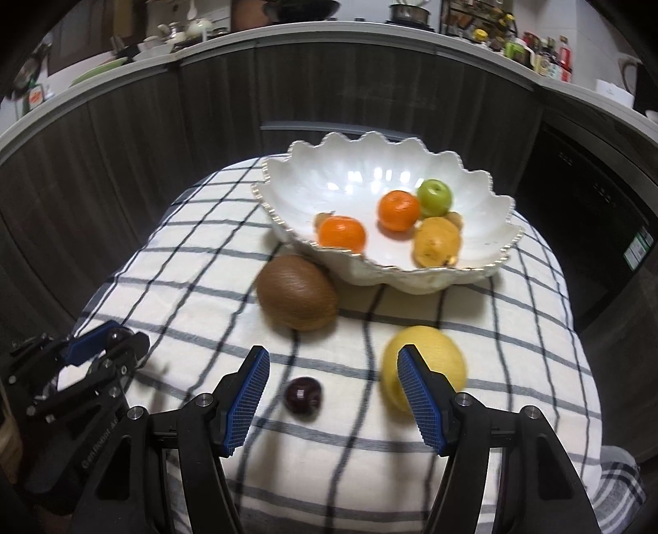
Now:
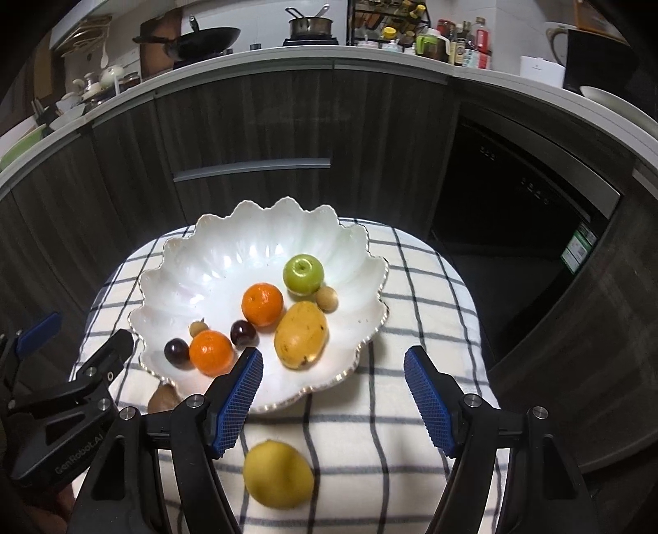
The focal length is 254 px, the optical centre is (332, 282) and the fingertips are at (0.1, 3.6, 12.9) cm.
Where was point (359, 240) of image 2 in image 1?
[482, 182]
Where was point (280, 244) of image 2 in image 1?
[402, 175]
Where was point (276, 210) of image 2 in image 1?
[403, 146]
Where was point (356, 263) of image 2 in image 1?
[479, 199]
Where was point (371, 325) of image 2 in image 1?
[502, 244]
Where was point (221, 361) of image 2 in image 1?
[361, 245]
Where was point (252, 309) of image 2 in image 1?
[391, 209]
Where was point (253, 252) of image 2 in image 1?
[377, 174]
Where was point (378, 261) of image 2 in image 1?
[503, 198]
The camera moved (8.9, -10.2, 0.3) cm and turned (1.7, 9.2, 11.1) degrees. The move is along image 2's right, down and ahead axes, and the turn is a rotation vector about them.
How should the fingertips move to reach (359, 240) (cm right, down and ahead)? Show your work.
Same point in image 1: (482, 182)
Lens distortion: too large to triangulate
Depth ≈ 29.5 cm
Right of the camera = (x - centre x) * depth / focal length = (359 - 332) * 29.5 / 254 = 3.1 cm
Down from the camera = (y - centre y) * depth / focal length = (240 - 282) * 29.5 / 254 = -4.9 cm
Offset = (right, down, depth) - fingertips = (3.1, -4.9, 29.5) - (0.1, 3.6, 12.9) = (3.0, -8.5, 16.6) cm
Would the fingertips close on that exact spot? no
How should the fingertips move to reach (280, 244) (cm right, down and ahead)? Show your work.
Same point in image 1: (402, 175)
Lens distortion: too large to triangulate
Depth ≈ 35.1 cm
Right of the camera ≈ -7.4 cm
Down from the camera ≈ -5.4 cm
Offset = (right, down, depth) - fingertips = (-7.4, -5.4, 35.1) - (0.1, 3.6, 12.9) = (-7.5, -9.0, 22.2) cm
Would the fingertips close on that exact spot? no
